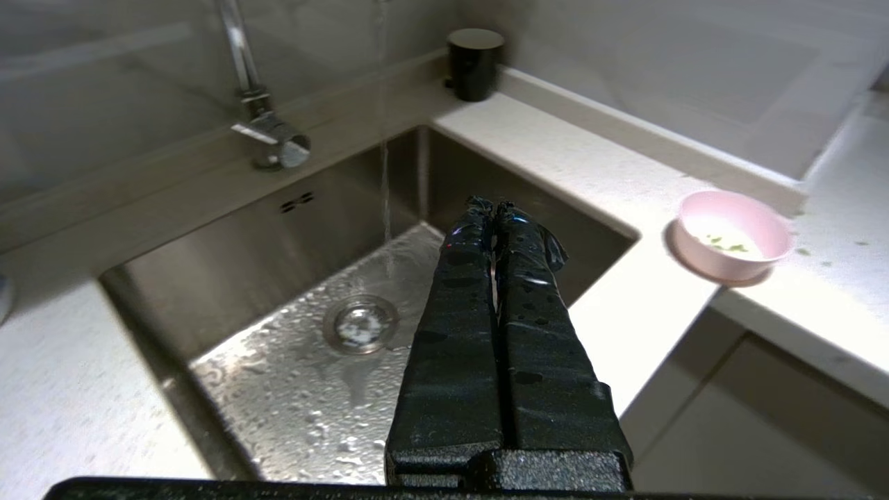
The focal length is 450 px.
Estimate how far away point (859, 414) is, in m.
0.469
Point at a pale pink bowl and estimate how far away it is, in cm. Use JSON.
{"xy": [736, 210], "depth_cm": 54.8}
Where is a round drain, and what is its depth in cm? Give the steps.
Pixel: (362, 317)
Endpoints: (324, 324), (396, 324)
Size in the image = 396 - 324 = 72 px
True size ~ 11.2 cm
Depth = focal length * true size / size in the image = 450 * 11.2 / 72 = 70.0 cm
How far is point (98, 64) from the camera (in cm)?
49.6
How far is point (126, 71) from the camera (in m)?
0.516
